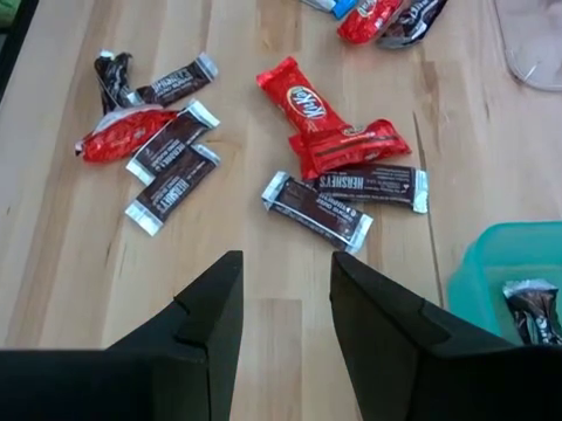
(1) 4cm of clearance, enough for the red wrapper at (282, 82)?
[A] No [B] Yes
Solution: B
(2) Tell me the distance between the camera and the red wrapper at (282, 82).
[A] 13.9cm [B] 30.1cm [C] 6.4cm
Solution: B
